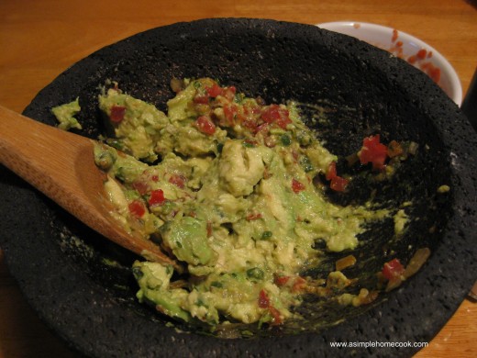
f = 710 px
What's the distance from my viewpoint to the diced tomato at pixel (373, 151) (cm)? Tell me briefly. 31.4 centimetres or so.
What's the distance from my viewpoint to the white bowl at pixel (404, 52) (cm)? Tell me briefly. 39.4 centimetres or so.
What's the distance from my viewpoint to the mashed avocado at pixel (224, 202) (cm)? Tell me briefly. 29.0 centimetres or so.
What's the distance from my viewpoint to the spot at (466, 69) (cm)? Tell me briefly. 41.9 centimetres or so.
What's the distance from my viewpoint to the spot at (276, 171) (cm)? Tell me briefly. 30.6 centimetres or so.
